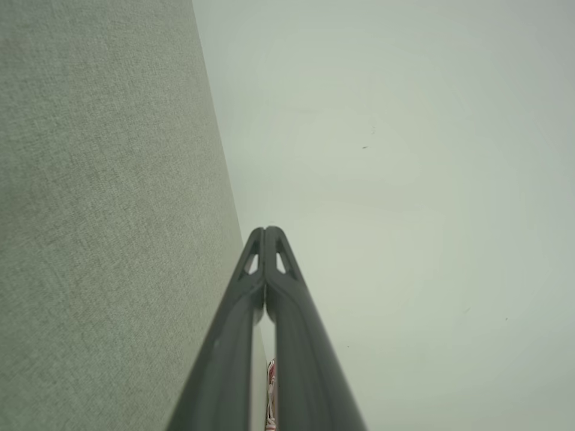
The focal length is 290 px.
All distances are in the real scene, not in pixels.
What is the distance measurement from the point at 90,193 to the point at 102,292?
6.5 centimetres

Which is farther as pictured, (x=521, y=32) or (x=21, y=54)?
(x=521, y=32)

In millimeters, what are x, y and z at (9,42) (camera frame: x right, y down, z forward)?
(-140, -89, 131)

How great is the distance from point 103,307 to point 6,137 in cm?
11.2

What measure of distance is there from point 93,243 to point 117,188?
1.90 inches

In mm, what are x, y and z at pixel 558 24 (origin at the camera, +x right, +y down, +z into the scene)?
(401, -283, 446)

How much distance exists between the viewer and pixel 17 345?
0.395 feet

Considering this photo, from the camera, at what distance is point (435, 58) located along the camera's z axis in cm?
46.8

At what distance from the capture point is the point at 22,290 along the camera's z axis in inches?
4.96

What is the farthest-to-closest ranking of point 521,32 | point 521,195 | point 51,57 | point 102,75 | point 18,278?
point 521,195 → point 521,32 → point 102,75 → point 51,57 → point 18,278

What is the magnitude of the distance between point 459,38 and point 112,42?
480mm

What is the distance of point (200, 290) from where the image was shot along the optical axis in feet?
1.03

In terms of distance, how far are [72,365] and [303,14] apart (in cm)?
52.2

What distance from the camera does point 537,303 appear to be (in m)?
0.61

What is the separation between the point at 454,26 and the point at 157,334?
0.57 m

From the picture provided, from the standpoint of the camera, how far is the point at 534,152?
0.51 metres

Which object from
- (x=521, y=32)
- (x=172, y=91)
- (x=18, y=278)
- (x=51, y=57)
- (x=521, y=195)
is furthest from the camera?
(x=521, y=195)

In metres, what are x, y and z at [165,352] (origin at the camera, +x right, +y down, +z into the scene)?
(-0.105, 0.119, 0.237)

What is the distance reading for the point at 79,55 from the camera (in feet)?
0.59

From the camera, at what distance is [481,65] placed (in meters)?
0.47

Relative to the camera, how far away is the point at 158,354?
0.744ft

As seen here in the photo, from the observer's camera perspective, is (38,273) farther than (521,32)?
No
